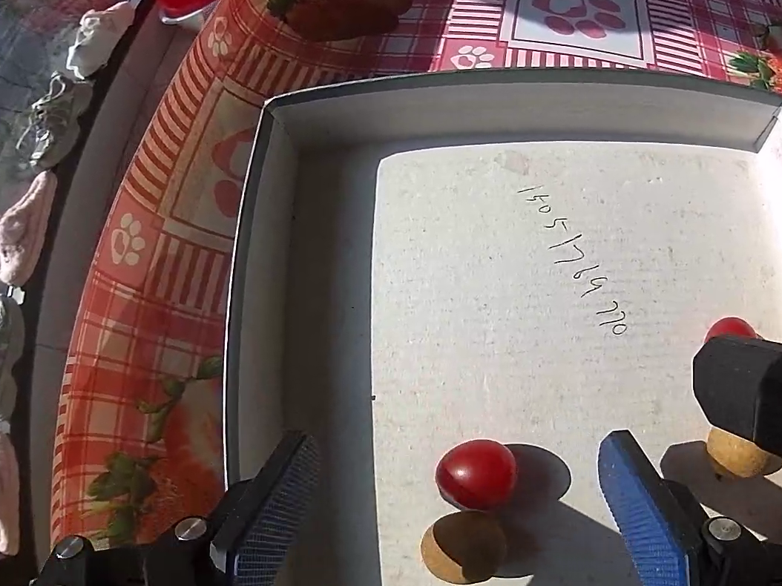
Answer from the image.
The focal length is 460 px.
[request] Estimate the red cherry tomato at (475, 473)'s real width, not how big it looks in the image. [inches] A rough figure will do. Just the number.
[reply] 1
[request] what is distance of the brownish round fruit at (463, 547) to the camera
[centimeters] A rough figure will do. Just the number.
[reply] 12
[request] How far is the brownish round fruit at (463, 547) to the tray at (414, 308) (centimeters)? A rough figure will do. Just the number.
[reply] 8
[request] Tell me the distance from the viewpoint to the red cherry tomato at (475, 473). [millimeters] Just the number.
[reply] 130
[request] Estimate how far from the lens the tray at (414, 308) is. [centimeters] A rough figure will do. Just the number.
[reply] 16
